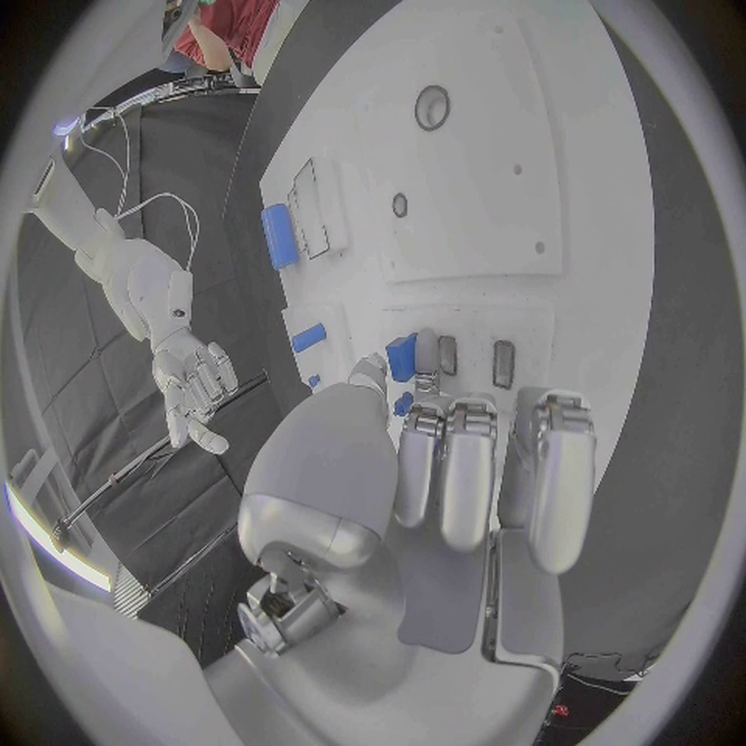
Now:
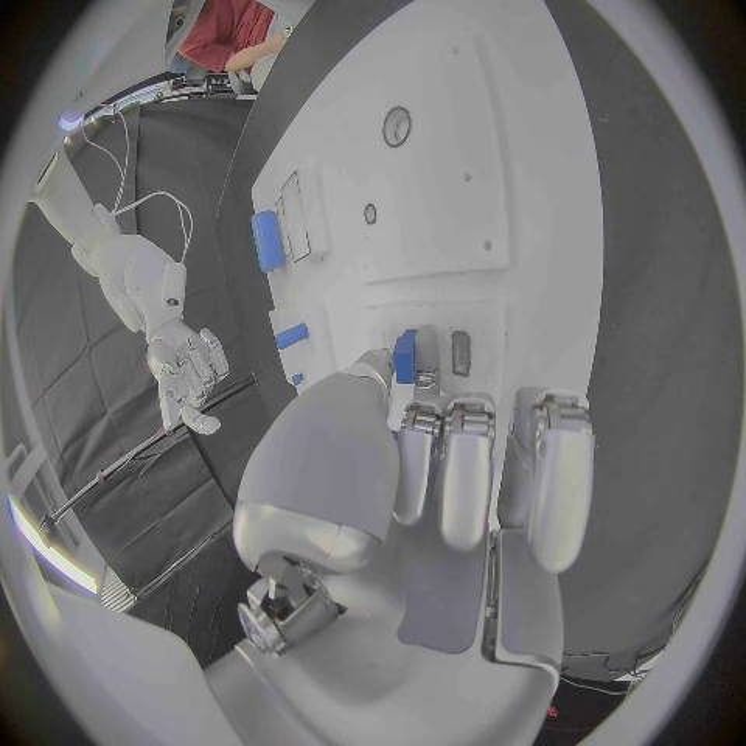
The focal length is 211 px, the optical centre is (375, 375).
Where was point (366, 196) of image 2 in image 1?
[394, 185]
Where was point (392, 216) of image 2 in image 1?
[426, 209]
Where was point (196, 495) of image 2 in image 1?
[209, 492]
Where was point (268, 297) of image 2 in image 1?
[280, 295]
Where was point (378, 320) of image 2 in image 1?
[407, 324]
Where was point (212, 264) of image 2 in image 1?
[221, 262]
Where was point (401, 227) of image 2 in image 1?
[438, 222]
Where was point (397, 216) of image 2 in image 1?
[432, 209]
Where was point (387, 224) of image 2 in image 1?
[421, 218]
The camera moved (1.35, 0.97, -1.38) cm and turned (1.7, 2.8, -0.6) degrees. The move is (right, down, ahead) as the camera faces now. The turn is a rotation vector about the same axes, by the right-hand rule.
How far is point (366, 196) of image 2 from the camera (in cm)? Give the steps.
Same point in image 1: (394, 185)
Lens distortion: too large to triangulate
Estimated depth ~ 12.7 cm
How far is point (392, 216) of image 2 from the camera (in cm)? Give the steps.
Same point in image 1: (426, 209)
Lens distortion: too large to triangulate
Estimated depth ~ 12.0 cm
